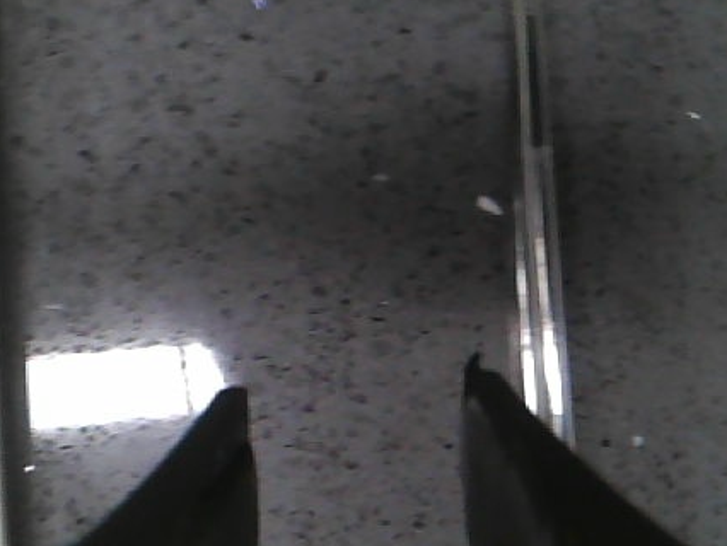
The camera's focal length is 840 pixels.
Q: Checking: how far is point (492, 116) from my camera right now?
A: approx. 22.3 cm
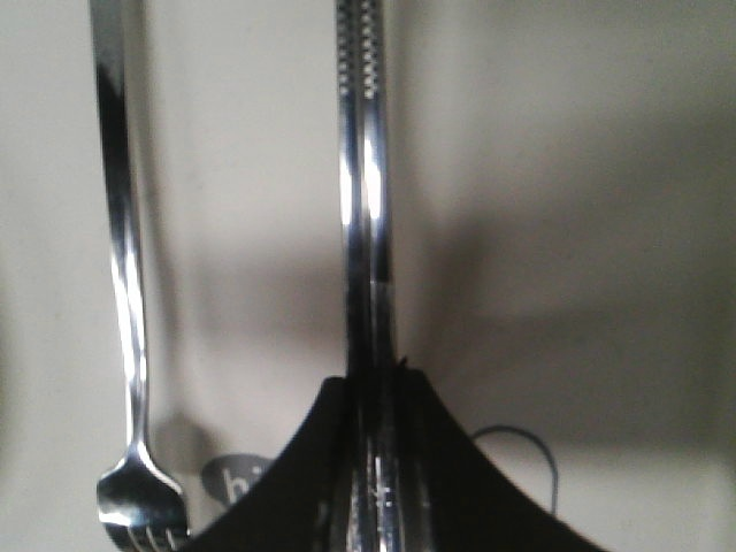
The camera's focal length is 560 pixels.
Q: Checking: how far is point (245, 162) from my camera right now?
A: approx. 12.8 cm
